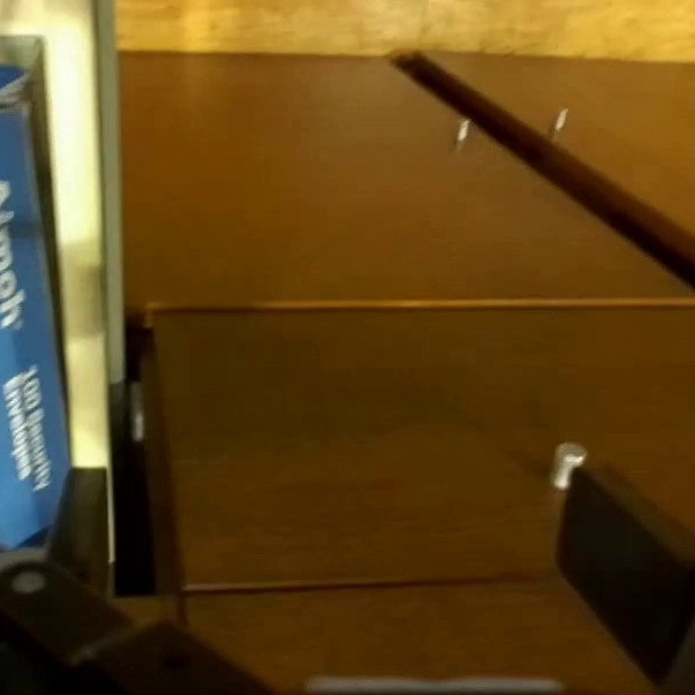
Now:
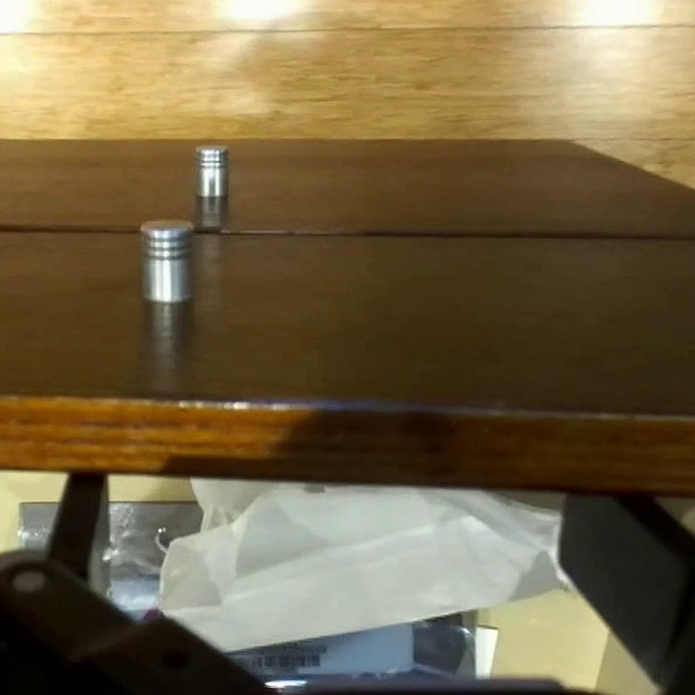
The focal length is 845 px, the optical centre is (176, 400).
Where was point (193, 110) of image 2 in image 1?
out of view
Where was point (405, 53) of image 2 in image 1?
out of view
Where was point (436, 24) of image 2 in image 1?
out of view
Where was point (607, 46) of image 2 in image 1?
out of view
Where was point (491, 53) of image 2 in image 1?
out of view
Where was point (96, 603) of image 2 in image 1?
on the gripper
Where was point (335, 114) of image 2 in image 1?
out of view
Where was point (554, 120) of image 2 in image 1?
out of view
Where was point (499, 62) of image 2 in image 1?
out of view
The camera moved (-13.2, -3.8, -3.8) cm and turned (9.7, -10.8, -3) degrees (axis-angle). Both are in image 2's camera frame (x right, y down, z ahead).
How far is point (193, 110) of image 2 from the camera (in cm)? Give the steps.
Same point in image 1: out of view, so can't triangulate
Estimated depth ≈ 117.1 cm
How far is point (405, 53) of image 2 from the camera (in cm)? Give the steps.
Same point in image 1: out of view, so can't triangulate
Estimated depth ≈ 111.4 cm
